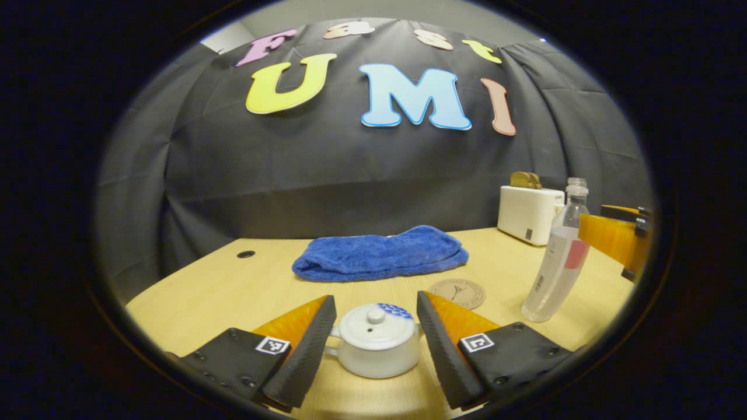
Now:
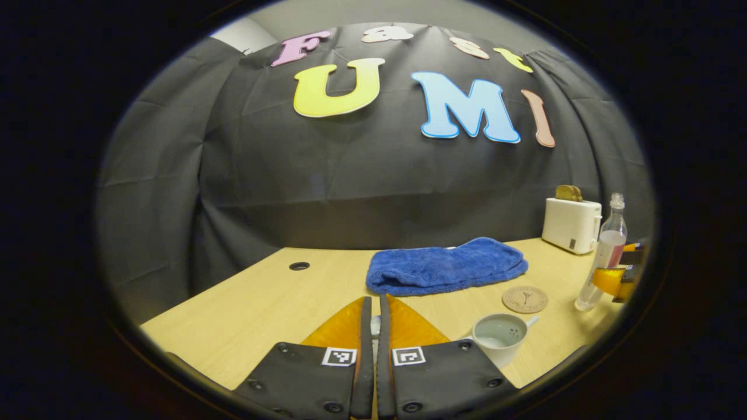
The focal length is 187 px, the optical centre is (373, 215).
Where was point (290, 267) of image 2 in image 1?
[238, 255]
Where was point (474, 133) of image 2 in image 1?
[418, 120]
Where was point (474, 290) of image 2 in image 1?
[400, 279]
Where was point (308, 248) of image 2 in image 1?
[259, 239]
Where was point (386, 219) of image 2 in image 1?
[326, 209]
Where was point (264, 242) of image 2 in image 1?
[221, 234]
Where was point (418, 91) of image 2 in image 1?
[365, 82]
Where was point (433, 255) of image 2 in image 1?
[365, 242]
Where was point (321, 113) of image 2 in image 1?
[268, 109]
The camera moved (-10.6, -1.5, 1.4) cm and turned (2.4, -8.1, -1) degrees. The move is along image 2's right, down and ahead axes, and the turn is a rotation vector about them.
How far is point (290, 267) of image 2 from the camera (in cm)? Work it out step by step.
In image 1: (238, 255)
Lens distortion: too large to triangulate
Depth by eye ≈ 46.0 cm
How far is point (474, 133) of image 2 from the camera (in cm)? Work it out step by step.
In image 1: (418, 120)
Lens distortion: too large to triangulate
Depth by eye ≈ 50.7 cm
